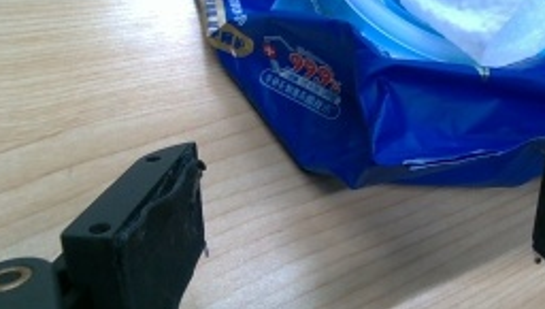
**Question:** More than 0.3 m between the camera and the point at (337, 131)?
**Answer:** no

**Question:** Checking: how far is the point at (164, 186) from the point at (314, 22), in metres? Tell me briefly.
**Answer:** ~0.070 m

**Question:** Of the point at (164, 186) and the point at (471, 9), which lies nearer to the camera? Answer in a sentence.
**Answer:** The point at (164, 186) is nearer the lens.

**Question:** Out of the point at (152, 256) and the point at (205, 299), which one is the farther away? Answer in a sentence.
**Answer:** My answer is the point at (205, 299).

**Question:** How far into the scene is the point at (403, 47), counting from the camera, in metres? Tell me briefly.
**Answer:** Close to 0.131 m.

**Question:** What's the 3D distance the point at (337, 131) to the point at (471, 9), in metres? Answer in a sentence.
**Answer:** They're about 0.060 m apart.

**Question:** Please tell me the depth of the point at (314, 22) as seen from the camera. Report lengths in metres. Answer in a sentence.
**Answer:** I'd say 0.131 m.

